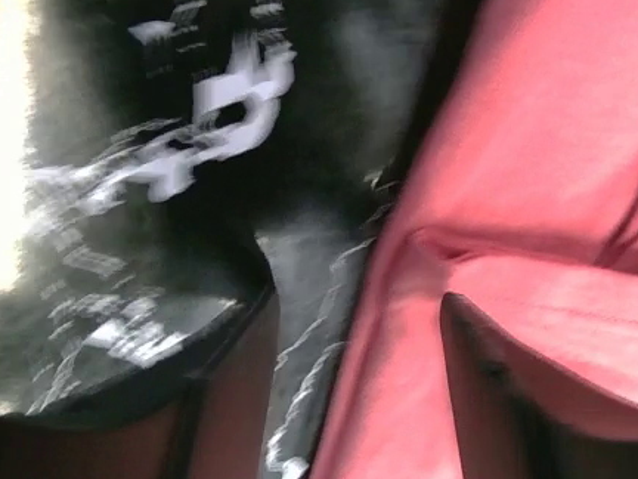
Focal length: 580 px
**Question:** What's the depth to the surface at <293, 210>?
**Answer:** roughly 14.2 centimeters

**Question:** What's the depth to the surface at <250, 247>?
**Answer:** roughly 14.5 centimeters

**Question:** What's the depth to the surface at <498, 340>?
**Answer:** roughly 10.3 centimeters

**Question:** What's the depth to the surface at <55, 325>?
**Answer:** roughly 14.3 centimeters

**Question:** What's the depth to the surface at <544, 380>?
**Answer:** roughly 8.5 centimeters

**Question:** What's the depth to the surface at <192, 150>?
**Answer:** roughly 12.9 centimeters

